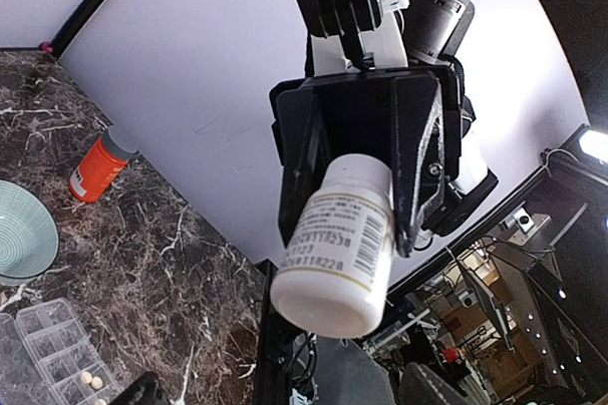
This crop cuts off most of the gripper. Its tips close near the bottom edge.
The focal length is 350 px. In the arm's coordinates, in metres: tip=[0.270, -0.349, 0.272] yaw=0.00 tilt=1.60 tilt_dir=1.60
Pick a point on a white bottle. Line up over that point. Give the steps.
White bottle: at (330, 285)
Where the gripper would land: (286, 389)
Gap right in the image ≈ -0.017 m, after correcting for the viewing angle (in raw pixels, the point is right of the landing spot)
Gap up in the image ≈ 0.006 m
Image right, in the arm's axes = (cos(yaw), sin(yaw)) = (cos(0.00), sin(0.00)) = (1.000, 0.000)
Image up, in the arm's axes = (-sin(yaw), cos(yaw)) = (0.000, 1.000)
Move = gap right × image right + gap up × image up = -0.017 × (1.000, 0.000) + 0.006 × (0.000, 1.000) = (-0.017, 0.006) m
Target = tip + move = (0.270, -0.349) + (-0.017, 0.006) = (0.253, -0.343) m
Distance to move = √((-0.017)² + 0.006²) = 0.018 m
Lined up before the move (within 0.02 m)? 0.018 < 0.02, so yes
